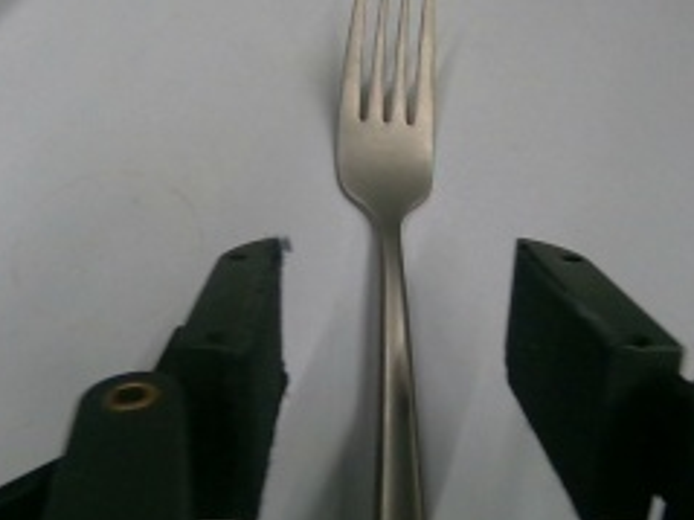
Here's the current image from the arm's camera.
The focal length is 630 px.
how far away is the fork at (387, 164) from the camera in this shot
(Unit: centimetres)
15 cm
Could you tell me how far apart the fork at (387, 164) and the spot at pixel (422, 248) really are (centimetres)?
2 cm
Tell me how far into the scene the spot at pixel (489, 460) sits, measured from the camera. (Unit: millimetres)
123 mm
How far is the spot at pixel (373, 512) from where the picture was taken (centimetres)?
12 cm
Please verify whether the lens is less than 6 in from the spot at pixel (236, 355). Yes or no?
yes
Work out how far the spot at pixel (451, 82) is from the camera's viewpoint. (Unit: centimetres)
17 cm
